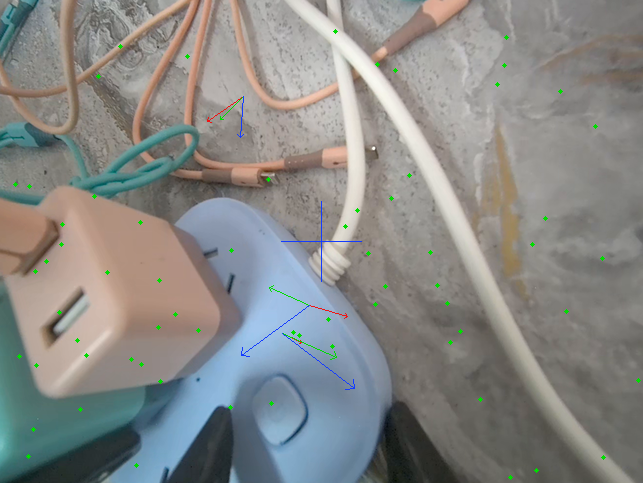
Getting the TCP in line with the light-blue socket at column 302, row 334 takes 1 mm to the right and 21 mm up.
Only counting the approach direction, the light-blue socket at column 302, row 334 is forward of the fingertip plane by 12 mm.
